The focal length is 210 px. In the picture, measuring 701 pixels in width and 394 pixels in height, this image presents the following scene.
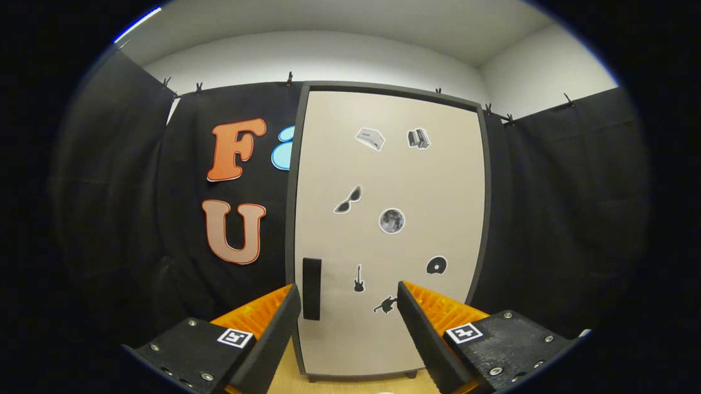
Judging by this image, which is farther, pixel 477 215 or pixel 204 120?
pixel 204 120

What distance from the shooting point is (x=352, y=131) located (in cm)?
33.1

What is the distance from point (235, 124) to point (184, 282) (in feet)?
3.088

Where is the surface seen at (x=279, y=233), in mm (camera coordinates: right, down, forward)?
(-295, 171, 813)

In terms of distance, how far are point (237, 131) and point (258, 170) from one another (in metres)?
0.248

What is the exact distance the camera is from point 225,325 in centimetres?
7.2

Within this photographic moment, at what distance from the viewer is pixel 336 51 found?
119.9 cm

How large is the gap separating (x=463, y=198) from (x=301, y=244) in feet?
0.954

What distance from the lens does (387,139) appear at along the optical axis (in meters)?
0.332

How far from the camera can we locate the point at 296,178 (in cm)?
32.4

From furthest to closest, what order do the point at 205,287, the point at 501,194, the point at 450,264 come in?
1. the point at 501,194
2. the point at 205,287
3. the point at 450,264

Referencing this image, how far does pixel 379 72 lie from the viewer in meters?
1.255

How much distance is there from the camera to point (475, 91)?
144.2 cm

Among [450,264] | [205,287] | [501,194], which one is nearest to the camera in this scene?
[450,264]

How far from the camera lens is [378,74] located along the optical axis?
124.9 centimetres

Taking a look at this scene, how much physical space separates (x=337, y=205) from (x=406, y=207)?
0.111 m

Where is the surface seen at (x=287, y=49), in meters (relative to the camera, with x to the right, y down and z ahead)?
(-0.463, -1.267, 1.122)

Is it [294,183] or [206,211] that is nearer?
[294,183]

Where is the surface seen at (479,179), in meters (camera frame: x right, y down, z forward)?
(0.240, -0.039, 0.334)

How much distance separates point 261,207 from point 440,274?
721 millimetres

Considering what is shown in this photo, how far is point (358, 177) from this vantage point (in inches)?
12.86

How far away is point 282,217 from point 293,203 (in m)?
0.535

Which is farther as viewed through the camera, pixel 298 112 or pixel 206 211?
pixel 206 211
